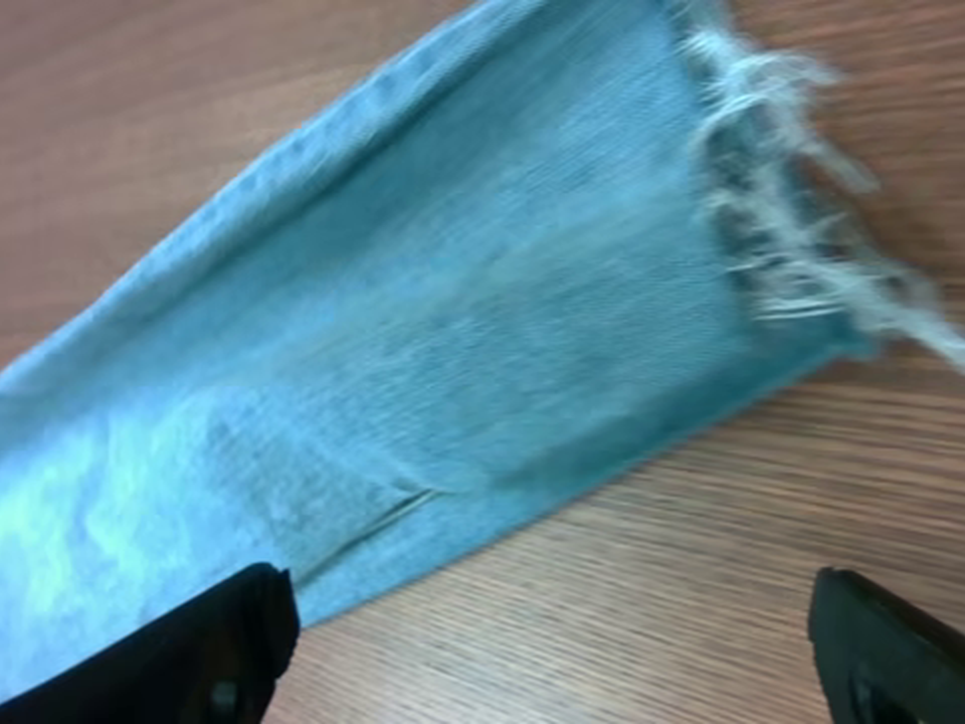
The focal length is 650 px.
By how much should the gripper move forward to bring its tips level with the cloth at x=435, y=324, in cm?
11
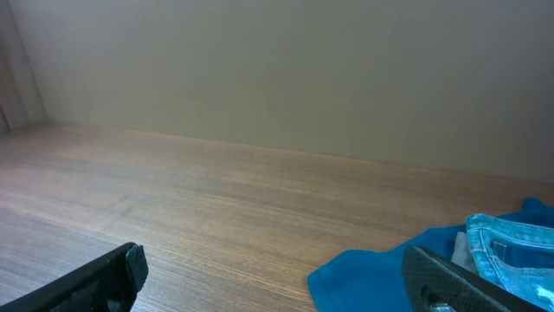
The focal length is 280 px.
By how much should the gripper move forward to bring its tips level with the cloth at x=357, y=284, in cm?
14
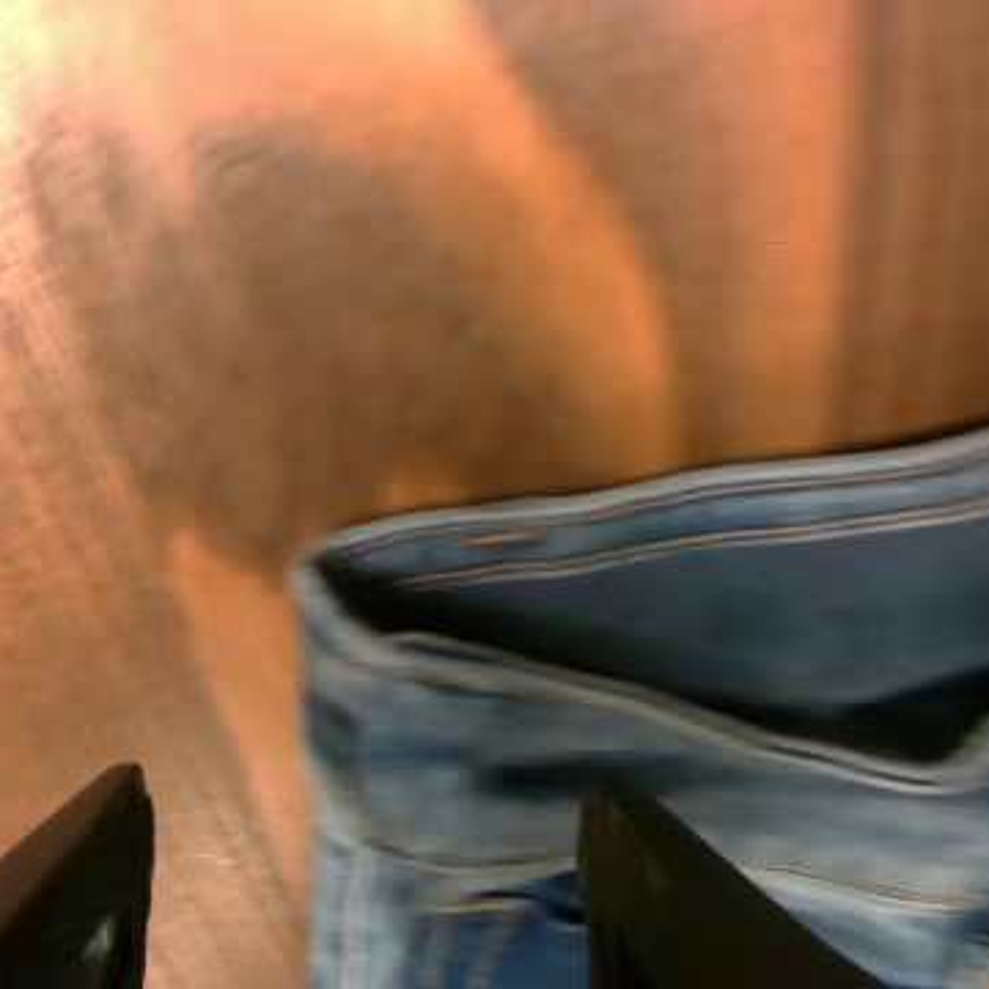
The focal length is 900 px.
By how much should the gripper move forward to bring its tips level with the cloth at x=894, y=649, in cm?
3
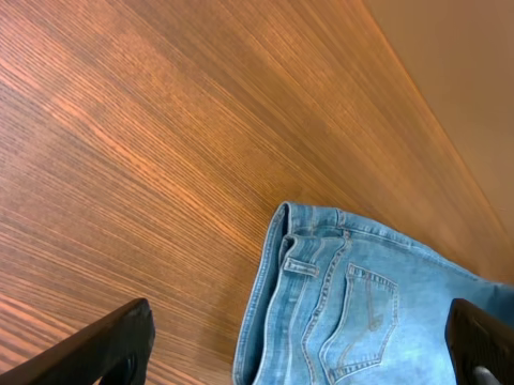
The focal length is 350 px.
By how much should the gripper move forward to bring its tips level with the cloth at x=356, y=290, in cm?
27
